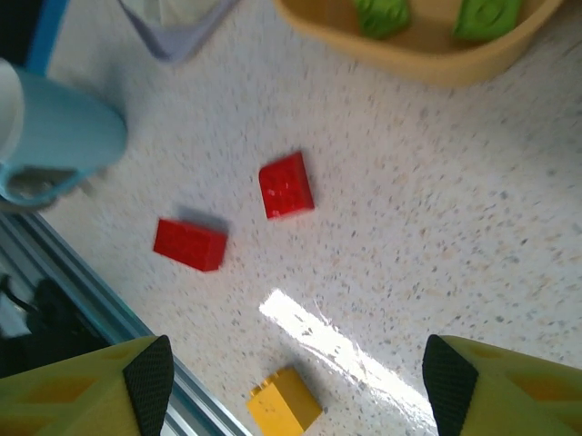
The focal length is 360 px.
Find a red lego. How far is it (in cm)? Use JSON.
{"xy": [285, 191], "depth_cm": 26.1}
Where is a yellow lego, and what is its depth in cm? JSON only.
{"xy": [284, 408], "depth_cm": 24.2}
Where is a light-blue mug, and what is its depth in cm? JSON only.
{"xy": [55, 127], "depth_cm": 30.3}
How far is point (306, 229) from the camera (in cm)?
27.3
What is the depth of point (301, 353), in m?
0.272
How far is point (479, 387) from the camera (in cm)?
6.7
